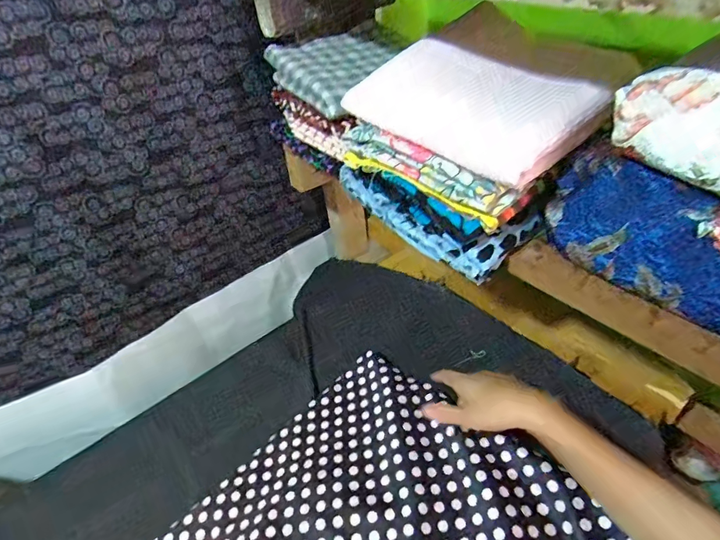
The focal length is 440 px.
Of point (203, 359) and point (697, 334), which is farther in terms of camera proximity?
point (203, 359)

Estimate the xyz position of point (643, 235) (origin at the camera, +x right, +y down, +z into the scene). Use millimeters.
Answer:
(211, -26, 324)

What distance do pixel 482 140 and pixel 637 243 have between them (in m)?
0.149

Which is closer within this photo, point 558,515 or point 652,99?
point 652,99

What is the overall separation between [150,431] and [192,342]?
0.762 ft

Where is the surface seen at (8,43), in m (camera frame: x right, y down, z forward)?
(-0.367, -0.236, 0.455)

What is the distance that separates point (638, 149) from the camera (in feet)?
1.016

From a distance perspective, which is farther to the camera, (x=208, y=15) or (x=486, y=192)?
(x=208, y=15)

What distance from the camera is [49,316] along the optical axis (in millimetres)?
593

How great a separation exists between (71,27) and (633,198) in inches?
23.28

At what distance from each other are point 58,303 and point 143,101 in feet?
0.970

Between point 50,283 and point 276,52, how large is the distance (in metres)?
0.421

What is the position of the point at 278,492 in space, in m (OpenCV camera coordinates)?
(-0.088, 0.240, 0.470)

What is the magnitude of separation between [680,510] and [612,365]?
0.229 m

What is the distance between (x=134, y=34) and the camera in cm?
52.7

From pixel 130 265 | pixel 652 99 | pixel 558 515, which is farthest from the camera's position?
pixel 130 265

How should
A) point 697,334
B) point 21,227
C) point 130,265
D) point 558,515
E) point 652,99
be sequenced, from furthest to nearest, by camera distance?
point 130,265 → point 21,227 → point 558,515 → point 697,334 → point 652,99

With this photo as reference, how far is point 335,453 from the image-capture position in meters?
0.492

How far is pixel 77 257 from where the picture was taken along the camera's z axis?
58.6cm

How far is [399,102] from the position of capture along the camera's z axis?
43.0 cm

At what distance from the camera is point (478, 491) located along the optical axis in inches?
16.78

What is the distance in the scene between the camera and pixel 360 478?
462 mm

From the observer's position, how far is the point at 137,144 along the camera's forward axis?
1.896 ft
